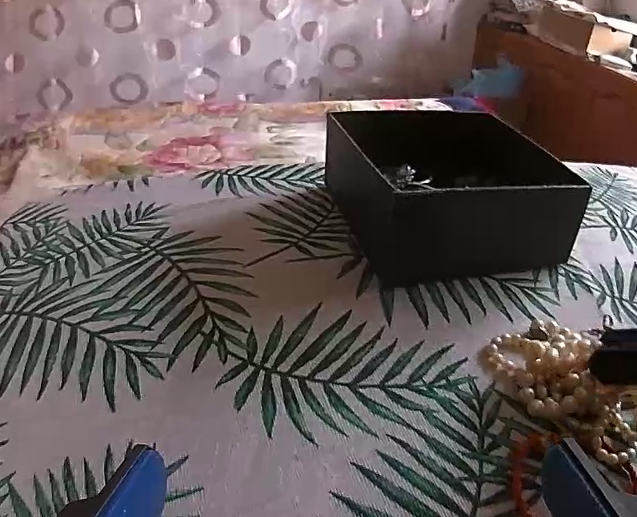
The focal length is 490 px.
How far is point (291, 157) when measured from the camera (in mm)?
1115

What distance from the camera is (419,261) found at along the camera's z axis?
25.0 cm

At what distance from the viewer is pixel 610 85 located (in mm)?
1402

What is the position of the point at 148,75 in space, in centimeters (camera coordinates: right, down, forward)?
(-71.2, -77.3, 187.4)

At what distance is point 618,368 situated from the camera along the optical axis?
16.6 cm

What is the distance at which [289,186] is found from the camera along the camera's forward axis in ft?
1.160

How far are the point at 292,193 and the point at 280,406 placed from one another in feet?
0.604

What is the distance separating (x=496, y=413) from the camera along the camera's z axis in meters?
0.189

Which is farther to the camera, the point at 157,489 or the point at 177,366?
the point at 177,366

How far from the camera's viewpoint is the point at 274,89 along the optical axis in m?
2.061

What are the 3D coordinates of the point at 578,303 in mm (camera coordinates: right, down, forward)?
(148, 23, 253)

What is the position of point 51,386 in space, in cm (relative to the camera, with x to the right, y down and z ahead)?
(-12.2, 5.4, 19.4)

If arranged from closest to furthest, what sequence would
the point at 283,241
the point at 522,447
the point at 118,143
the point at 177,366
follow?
the point at 522,447
the point at 177,366
the point at 283,241
the point at 118,143

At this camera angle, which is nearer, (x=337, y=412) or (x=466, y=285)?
(x=337, y=412)

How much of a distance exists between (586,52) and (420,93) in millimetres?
853

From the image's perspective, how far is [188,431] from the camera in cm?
18.0

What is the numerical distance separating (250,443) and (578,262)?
23.4cm

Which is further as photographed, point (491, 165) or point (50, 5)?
point (50, 5)

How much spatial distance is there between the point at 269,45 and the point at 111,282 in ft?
6.312

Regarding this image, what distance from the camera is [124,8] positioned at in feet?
5.533

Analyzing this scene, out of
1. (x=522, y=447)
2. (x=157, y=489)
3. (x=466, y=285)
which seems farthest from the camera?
(x=466, y=285)

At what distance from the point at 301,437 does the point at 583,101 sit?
1.793 m

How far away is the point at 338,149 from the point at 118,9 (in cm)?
186.1
